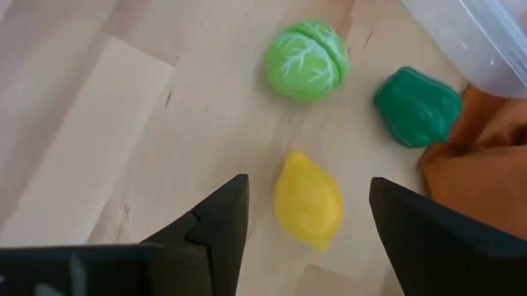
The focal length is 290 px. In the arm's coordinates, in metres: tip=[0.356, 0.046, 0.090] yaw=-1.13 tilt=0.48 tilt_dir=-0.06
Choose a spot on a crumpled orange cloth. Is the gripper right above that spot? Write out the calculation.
Crumpled orange cloth: pixel (494, 186)
Where the gripper would land: (263, 174)
Error right in the image ≈ 0.148 m
Error up in the image ≈ -0.008 m
Image right, in the arm's axes = (cos(yaw), sin(yaw)) = (cos(-1.13), sin(-1.13)) = (0.427, -0.904)
Image up, in the arm's axes = (-sin(yaw), cos(yaw)) = (0.904, 0.427)
Move = error right * image right + error up * image up = 0.148 * (0.427, -0.904) + (-0.008) * (0.904, 0.427) = (0.056, -0.137) m
Goal = tip + move = (0.356, 0.046) + (0.056, -0.137) = (0.412, -0.091) m
Distance to move = sqrt(0.056^2 + (-0.137)^2) = 0.148 m
Lined up (within 0.02 m)? 0.148 >= 0.02, so no
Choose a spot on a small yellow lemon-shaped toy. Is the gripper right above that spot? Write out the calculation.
Small yellow lemon-shaped toy: pixel (308, 200)
Where the gripper would land: (263, 174)
Error right in the image ≈ 0.019 m
Error up in the image ≈ -0.013 m
Image right, in the arm's axes = (cos(yaw), sin(yaw)) = (cos(-1.13), sin(-1.13)) = (0.427, -0.904)
Image up, in the arm's axes = (-sin(yaw), cos(yaw)) = (0.904, 0.427)
Move = error right * image right + error up * image up = 0.019 * (0.427, -0.904) + (-0.013) * (0.904, 0.427) = (-0.004, -0.023) m
Goal = tip + move = (0.356, 0.046) + (-0.004, -0.023) = (0.352, 0.023) m
Distance to move = sqrt((-0.004)^2 + (-0.023)^2) = 0.023 m
Lined up (within 0.02 m)? 0.023 >= 0.02, so no
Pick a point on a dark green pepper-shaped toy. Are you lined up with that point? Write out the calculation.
Dark green pepper-shaped toy: pixel (417, 107)
Where the gripper would land: (263, 174)
Error right in the image ≈ 0.094 m
Error up in the image ≈ 0.044 m
Image right, in the arm's axes = (cos(yaw), sin(yaw)) = (cos(-1.13), sin(-1.13)) = (0.427, -0.904)
Image up, in the arm's axes = (-sin(yaw), cos(yaw)) = (0.904, 0.427)
Move = error right * image right + error up * image up = 0.094 * (0.427, -0.904) + 0.044 * (0.904, 0.427) = (0.080, -0.066) m
Goal = tip + move = (0.356, 0.046) + (0.080, -0.066) = (0.436, -0.020) m
Distance to move = sqrt(0.080^2 + (-0.066)^2) = 0.104 m
Lined up (within 0.02 m)? 0.104 >= 0.02, so no
